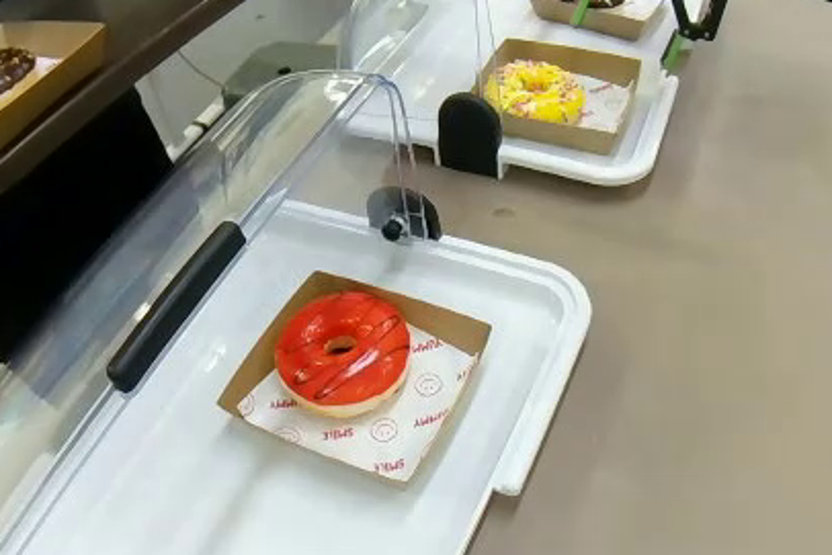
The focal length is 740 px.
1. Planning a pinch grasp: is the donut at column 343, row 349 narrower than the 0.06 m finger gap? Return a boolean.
False
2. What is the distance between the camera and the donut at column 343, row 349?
495 mm
